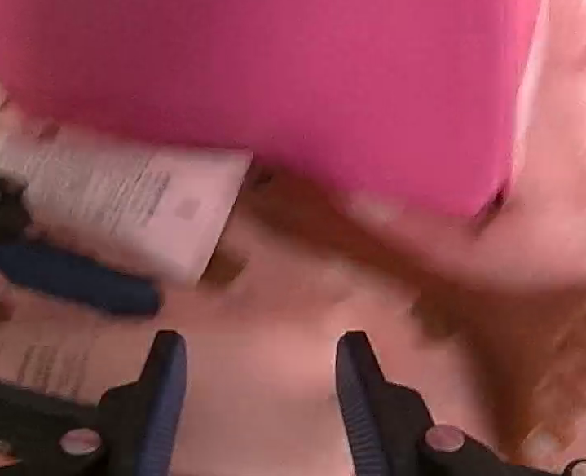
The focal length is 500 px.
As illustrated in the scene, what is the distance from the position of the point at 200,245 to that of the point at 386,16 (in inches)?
4.22

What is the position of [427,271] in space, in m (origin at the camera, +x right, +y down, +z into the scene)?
(0.042, 0.011, 0.153)

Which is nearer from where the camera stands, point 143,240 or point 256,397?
point 256,397

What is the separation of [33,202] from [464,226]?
0.569 feet

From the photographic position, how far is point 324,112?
14.9cm

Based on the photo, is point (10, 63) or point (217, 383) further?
point (10, 63)

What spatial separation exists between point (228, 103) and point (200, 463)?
116mm

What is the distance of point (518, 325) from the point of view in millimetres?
126

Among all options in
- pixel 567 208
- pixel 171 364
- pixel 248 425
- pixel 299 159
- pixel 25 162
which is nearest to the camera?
pixel 171 364

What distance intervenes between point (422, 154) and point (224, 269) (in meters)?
0.079

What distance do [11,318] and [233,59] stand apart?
0.141 metres

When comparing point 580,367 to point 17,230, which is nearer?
point 580,367

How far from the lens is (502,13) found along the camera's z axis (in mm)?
92

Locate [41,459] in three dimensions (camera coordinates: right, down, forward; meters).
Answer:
(-0.041, 0.038, 0.071)

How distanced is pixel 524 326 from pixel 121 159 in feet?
0.535

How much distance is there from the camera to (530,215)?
0.154m

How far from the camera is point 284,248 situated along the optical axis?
17.5cm

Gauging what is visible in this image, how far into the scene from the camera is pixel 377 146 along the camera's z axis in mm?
151

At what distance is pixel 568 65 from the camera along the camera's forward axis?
0.614 ft

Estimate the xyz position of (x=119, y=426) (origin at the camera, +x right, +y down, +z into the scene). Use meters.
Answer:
(-0.031, 0.035, 0.084)

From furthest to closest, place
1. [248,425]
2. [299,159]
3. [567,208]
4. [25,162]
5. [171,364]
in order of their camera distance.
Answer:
[25,162]
[299,159]
[567,208]
[248,425]
[171,364]

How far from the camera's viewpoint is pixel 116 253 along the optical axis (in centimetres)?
18.5

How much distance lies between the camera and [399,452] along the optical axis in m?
0.079
